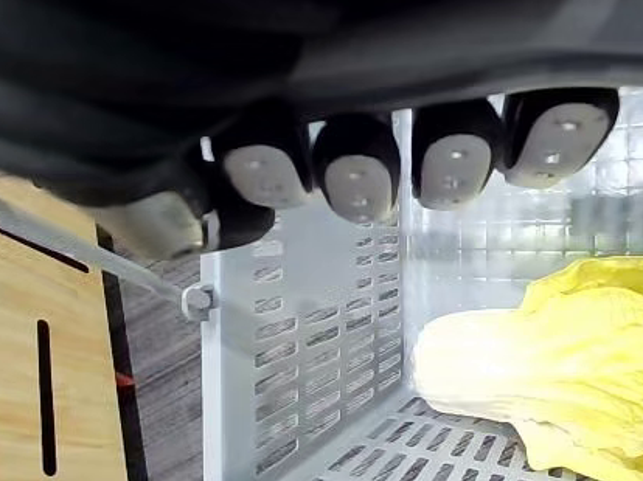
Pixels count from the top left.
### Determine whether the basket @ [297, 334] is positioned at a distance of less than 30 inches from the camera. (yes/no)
yes

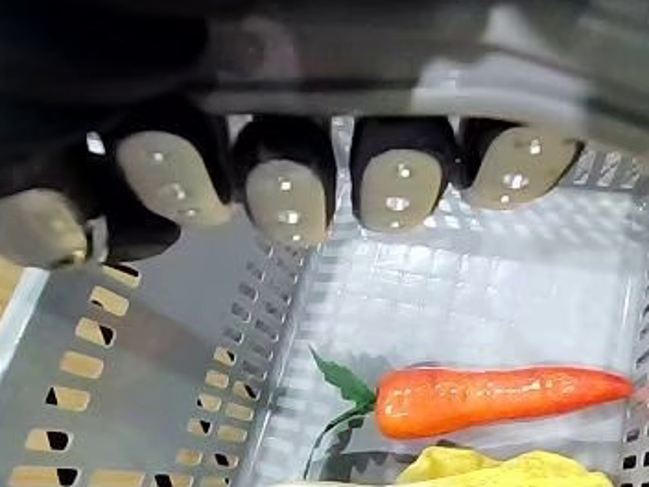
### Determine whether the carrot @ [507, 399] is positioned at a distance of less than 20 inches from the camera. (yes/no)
yes

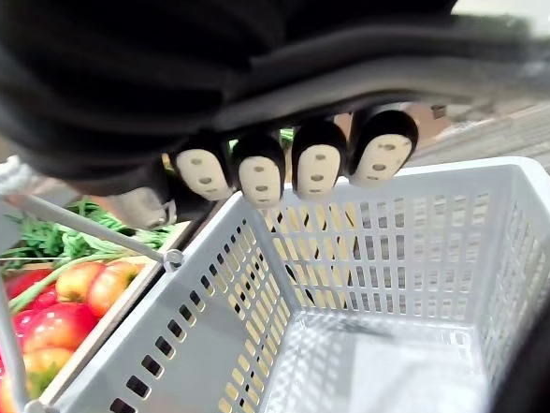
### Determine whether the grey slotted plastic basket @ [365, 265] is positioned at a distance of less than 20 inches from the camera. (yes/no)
yes

